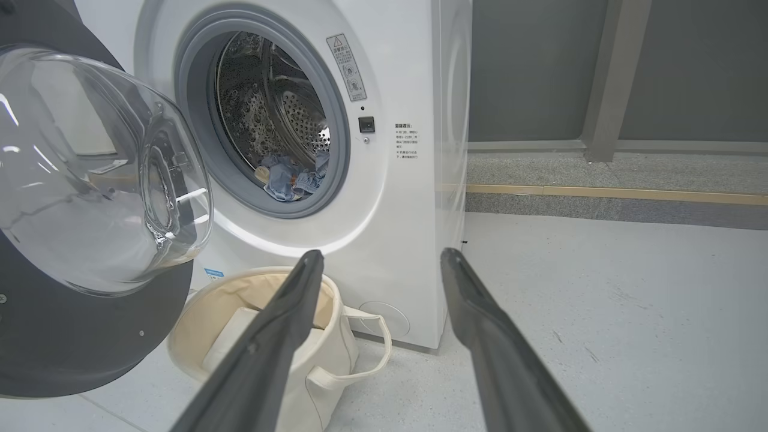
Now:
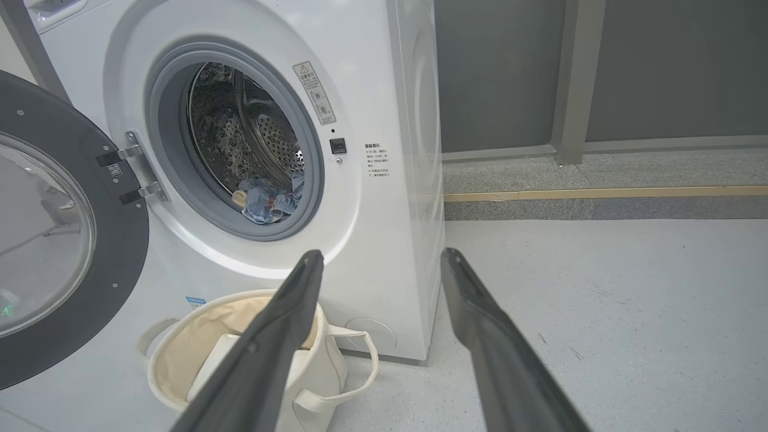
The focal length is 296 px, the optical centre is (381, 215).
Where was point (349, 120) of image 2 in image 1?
[381, 99]
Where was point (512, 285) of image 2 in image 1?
[530, 282]
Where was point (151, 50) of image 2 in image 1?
[183, 16]
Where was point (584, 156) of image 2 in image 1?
[615, 154]
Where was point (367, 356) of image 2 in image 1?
[379, 340]
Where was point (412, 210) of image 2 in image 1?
[438, 197]
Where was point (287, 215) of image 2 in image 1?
[308, 194]
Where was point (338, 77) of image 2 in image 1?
[372, 51]
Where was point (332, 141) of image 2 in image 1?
[361, 120]
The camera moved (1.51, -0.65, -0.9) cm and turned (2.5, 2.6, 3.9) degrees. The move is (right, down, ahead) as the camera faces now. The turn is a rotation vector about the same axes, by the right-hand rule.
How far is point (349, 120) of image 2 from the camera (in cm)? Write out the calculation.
Match in image 1: (381, 99)
Lens distortion: small
Corrected for the turn = (381, 99) rotated by (-2.5, -2.6, -3.9) degrees = (360, 114)
Shift in x = 360 - 349 = 11 px
Pixels from centre = 360 - 381 = -21 px
Depth = (focal length * move right - pixels from centre * move ahead) / shift = (296 * 1.51 - (-21) * (-0.9)) / 11 = (446.96 - 18.9) / 11 = 428.06 / 11 = 38.9 cm
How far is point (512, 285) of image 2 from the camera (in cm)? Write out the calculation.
Match in image 1: (530, 282)
Lens distortion: small
Corrected for the turn = (530, 282) rotated by (-2.5, -2.6, -3.9) degrees = (519, 284)
Shift in x = 519 - 512 = 7 px, too small to triangulate
Depth ≈ 79.8 cm
